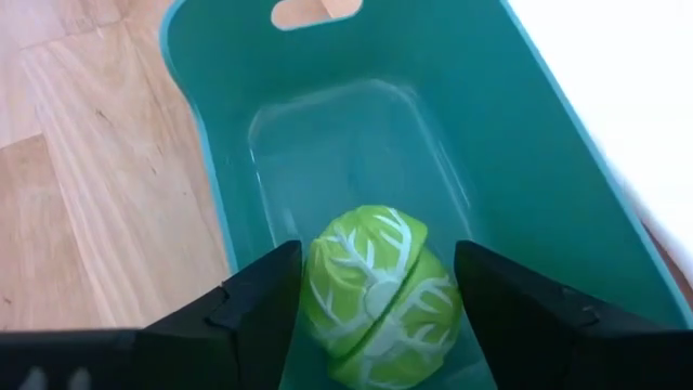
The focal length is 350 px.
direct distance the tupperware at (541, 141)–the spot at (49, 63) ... 20.4 cm
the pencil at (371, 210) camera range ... pencil not found
